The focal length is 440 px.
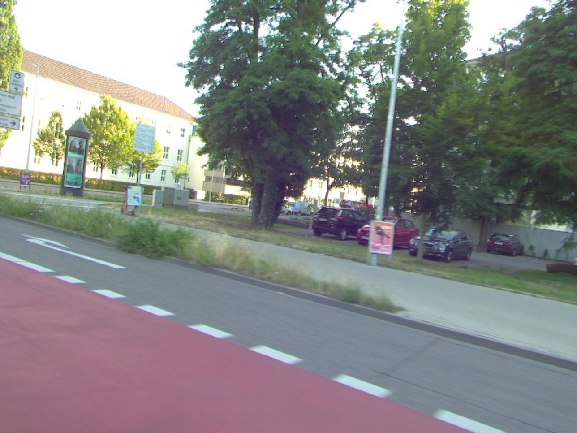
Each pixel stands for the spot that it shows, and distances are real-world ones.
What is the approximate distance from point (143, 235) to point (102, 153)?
1972 inches

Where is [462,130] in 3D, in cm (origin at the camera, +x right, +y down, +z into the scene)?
(535, -255, 1330)

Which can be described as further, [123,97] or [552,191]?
[123,97]

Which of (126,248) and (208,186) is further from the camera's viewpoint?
(208,186)

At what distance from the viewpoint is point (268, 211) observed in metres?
21.9

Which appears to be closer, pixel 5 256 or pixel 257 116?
pixel 5 256

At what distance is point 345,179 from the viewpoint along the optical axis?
52647mm

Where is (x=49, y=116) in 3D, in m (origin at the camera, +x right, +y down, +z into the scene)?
(-28.35, -11.46, 54.52)

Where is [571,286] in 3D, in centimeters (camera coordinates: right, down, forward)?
(975, 232, 1462)

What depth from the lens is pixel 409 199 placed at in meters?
14.4

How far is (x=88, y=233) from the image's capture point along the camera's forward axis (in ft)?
41.1

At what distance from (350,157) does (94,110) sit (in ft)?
110

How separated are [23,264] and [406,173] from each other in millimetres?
10306

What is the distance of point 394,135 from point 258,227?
10.1m

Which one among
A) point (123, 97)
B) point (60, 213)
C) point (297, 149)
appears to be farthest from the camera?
point (123, 97)

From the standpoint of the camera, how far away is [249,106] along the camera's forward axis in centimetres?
1801

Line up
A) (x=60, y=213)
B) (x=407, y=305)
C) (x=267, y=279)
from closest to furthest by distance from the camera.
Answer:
(x=407, y=305)
(x=267, y=279)
(x=60, y=213)

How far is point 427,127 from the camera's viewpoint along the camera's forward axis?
13.7 metres

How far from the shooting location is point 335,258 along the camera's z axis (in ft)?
43.9

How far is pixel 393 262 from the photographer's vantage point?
15084 millimetres

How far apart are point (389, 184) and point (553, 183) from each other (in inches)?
278

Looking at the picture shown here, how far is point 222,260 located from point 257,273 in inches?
42.1

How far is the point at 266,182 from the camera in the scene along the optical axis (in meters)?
21.9
